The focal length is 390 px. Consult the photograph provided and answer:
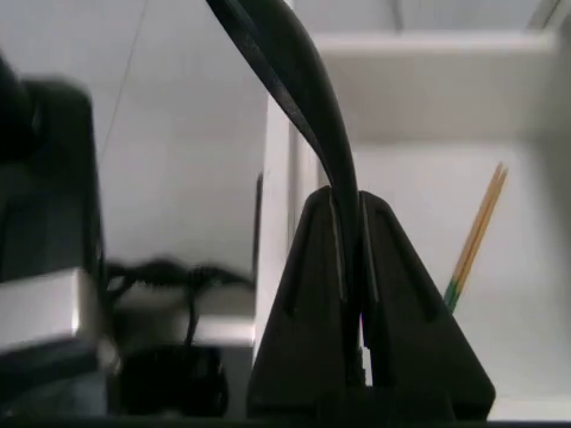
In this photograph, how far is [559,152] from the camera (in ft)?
1.407

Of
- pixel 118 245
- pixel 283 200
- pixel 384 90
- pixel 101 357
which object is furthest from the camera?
pixel 118 245

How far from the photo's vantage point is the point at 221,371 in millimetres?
537

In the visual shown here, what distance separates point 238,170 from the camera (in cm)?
91.6

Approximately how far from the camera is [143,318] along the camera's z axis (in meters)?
0.571

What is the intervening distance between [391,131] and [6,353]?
1.327ft

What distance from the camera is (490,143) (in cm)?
44.2

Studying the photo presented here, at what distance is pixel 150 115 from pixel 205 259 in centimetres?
44.3

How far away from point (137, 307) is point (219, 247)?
0.900 feet

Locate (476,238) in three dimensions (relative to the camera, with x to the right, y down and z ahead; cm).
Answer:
(20.3, 2.6, 39.6)

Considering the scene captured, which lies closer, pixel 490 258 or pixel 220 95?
pixel 490 258

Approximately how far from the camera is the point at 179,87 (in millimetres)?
1059

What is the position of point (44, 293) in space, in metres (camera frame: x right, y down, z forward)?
(-0.185, 0.061, 0.313)

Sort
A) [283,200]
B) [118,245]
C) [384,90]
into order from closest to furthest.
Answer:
[283,200]
[384,90]
[118,245]

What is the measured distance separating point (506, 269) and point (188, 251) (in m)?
0.632

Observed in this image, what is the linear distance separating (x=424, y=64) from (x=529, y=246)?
218 mm

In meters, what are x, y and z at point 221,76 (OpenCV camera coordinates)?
(-0.169, -0.369, 1.054)

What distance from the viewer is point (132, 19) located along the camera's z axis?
1204mm

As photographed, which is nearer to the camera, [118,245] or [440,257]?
[440,257]

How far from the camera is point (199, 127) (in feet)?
3.243

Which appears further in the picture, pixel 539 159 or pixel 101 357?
pixel 539 159

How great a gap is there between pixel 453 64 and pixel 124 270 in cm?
51.0

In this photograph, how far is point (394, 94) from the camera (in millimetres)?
391
